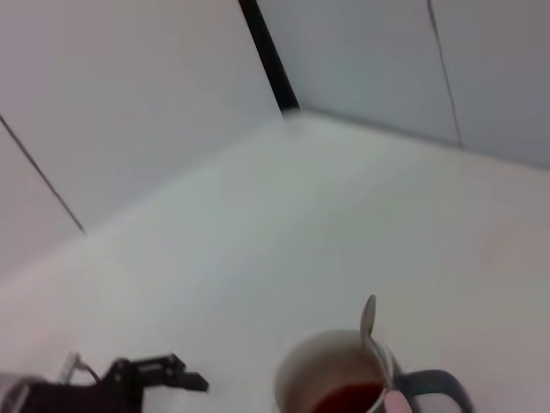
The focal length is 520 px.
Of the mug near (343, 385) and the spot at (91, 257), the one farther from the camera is the spot at (91, 257).
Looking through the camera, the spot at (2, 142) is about 76 centimeters away.
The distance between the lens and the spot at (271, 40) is 94 centimeters.
